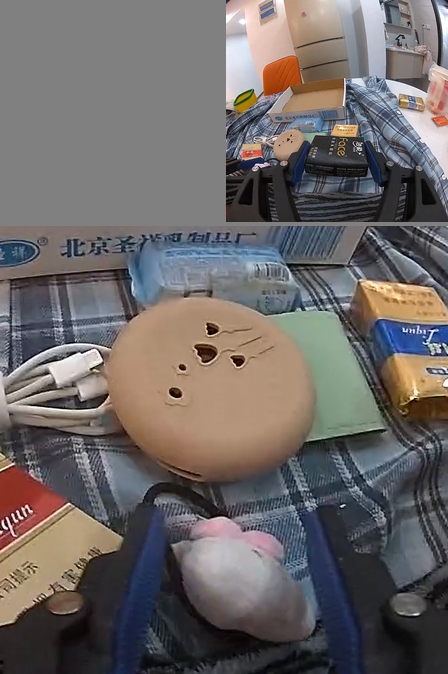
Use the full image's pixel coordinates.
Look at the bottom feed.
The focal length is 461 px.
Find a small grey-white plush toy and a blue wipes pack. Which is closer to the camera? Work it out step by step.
Small grey-white plush toy: pixel (248, 588), depth ≈ 10.7 cm
Blue wipes pack: pixel (210, 274), depth ≈ 20.5 cm
Depths: 10.7 < 20.5
Answer: small grey-white plush toy
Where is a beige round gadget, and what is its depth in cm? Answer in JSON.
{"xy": [218, 393], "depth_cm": 16.8}
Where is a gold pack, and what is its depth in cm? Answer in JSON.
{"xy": [427, 356], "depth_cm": 20.4}
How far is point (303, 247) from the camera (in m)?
0.255
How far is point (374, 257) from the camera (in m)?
0.289
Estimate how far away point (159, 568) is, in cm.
10.3
